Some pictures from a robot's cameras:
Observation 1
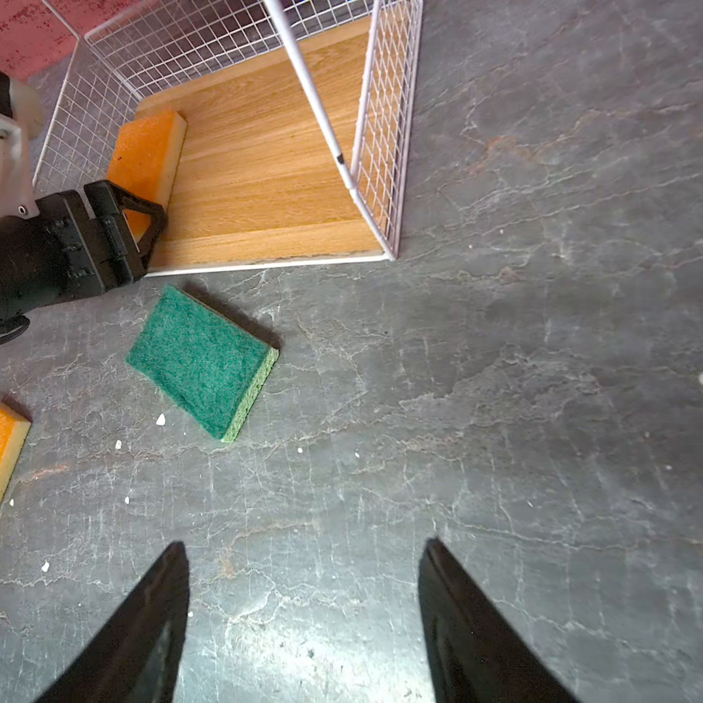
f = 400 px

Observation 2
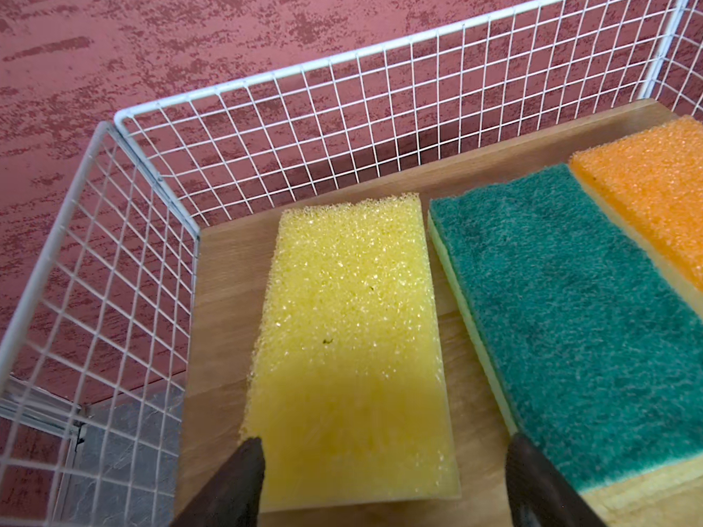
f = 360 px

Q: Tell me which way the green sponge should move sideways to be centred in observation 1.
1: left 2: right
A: 2
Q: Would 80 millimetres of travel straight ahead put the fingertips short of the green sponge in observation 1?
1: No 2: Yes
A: 2
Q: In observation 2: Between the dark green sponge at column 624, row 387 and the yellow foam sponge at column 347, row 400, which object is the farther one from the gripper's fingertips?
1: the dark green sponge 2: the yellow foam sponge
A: 1
